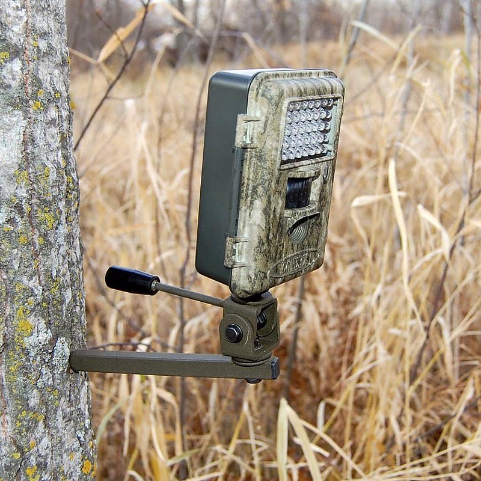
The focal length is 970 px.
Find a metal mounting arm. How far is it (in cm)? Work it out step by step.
Location: (171, 364)
Edges: (70, 358), (277, 371)
Apparent size = √((277 - 70)² + (371 - 358)²) = 207 px
Actual size ≈ 13.1 cm
Distance = focal length × actual size / apparent size = 970 × 13.1 / 207 = 61.4 cm
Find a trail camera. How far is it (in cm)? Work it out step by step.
Location: (267, 175)
Edges: (248, 296), (284, 70)
Apparent size = √((284 - 248)² + (296 - 70)²) = 229 px
Actual size ≈ 13.5 cm
Distance = focal length × actual size / apparent size = 970 × 13.5 / 229 = 57.2 cm
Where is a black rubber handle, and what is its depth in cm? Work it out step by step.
Location: (130, 281)
Edges: (105, 275), (157, 291)
Apparent size = √((157 - 105)² + (291 - 275)²) = 54 px
Actual size ≈ 3.6 cm
Distance = focal length × actual size / apparent size = 970 × 3.6 / 54 = 64.7 cm
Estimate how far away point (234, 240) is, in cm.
57.1
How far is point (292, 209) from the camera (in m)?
0.59
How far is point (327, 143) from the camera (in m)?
0.60
